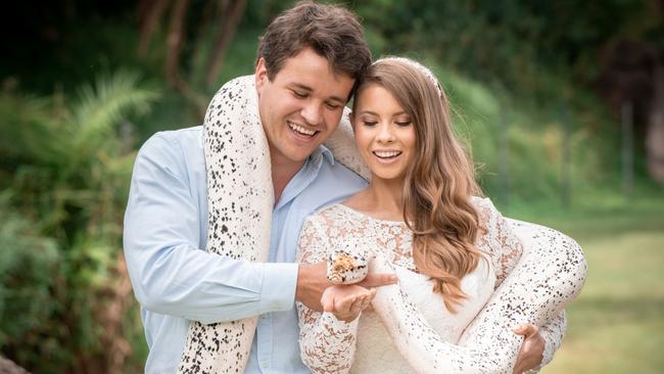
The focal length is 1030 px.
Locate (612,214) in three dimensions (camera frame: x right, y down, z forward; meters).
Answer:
(3.59, 0.35, 13.20)

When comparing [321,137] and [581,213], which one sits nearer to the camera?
[321,137]

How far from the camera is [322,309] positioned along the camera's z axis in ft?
9.20

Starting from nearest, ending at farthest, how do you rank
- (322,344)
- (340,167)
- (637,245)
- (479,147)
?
1. (322,344)
2. (340,167)
3. (637,245)
4. (479,147)

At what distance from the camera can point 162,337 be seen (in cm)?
304

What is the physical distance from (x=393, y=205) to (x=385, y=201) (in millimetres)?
28

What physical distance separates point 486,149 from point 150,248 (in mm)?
11116

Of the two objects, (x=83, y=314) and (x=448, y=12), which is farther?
(x=448, y=12)

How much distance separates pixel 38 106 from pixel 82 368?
1.88 metres

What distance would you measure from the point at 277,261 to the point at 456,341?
1.92ft

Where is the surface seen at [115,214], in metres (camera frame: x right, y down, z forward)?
(-1.24, 0.15, 5.89)

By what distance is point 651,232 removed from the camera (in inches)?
468

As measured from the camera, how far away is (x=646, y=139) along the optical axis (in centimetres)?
1591

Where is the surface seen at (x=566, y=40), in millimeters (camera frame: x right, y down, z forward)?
(3988, -2493, 17516)

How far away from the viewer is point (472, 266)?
117 inches

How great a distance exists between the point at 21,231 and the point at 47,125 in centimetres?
99

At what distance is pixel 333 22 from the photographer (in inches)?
119

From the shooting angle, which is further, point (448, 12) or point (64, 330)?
point (448, 12)

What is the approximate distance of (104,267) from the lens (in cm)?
564

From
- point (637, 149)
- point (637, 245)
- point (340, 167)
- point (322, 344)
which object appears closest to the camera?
point (322, 344)

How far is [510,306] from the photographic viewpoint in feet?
9.75

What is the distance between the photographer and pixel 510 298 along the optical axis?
2.99 metres

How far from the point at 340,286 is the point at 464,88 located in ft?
38.4
